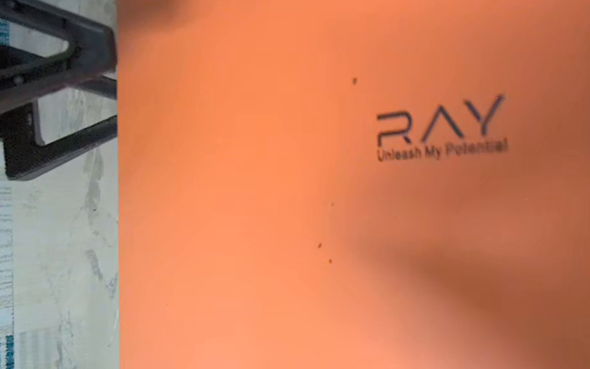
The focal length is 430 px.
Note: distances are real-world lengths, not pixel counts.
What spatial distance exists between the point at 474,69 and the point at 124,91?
0.656 feet

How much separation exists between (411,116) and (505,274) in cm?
4.7

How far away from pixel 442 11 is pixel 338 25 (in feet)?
0.124

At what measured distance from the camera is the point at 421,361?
0.114 meters

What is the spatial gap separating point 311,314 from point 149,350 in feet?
0.396

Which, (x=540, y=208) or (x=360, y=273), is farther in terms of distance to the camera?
(x=360, y=273)

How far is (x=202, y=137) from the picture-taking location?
0.196 metres

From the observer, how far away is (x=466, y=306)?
0.104 m

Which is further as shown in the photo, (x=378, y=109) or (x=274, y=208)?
(x=274, y=208)

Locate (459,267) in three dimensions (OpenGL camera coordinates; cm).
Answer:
(4.3, -2.0, -10.6)

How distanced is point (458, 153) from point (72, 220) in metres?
0.389

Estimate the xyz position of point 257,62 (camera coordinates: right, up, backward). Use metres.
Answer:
(-0.012, 0.043, -0.168)

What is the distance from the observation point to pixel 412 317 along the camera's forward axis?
4.58 inches

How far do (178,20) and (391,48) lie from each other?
0.122 m

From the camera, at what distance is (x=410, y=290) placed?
0.383ft

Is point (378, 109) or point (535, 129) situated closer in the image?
point (535, 129)

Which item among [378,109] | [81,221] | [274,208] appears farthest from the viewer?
[81,221]

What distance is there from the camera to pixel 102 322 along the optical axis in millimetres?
366

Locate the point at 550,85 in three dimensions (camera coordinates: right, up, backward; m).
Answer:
(0.058, 0.021, -0.088)

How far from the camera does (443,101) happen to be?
4.26 inches

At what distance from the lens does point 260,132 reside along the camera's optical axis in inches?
6.56

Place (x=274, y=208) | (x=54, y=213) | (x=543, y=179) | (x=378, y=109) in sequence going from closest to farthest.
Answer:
(x=543, y=179)
(x=378, y=109)
(x=274, y=208)
(x=54, y=213)

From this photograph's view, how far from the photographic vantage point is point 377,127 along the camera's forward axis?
0.409 feet
